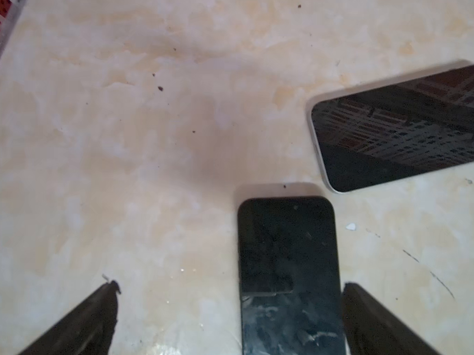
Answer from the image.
How far left/right, up/down and in/out from the fingertips is the phone @ [292, 337]? Tell me briefly. Answer: About 4.6 cm right, 9.0 cm down and 3.5 cm forward.
